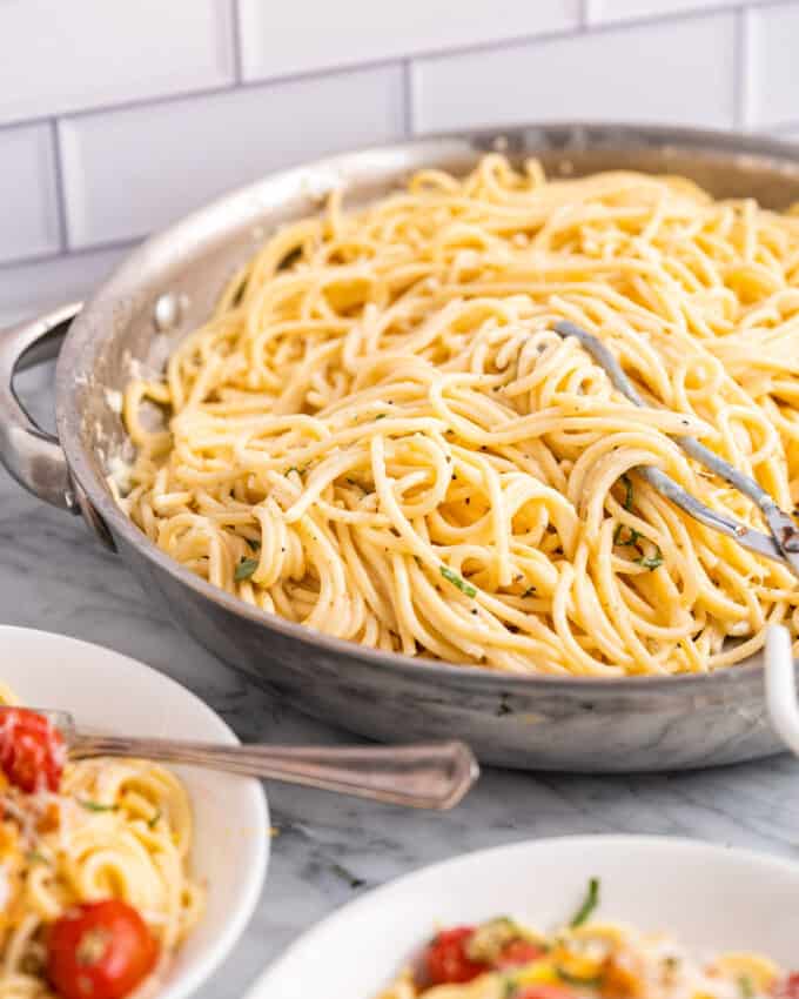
The silver fork is how far from the camera? (in millimetres)
810 mm.
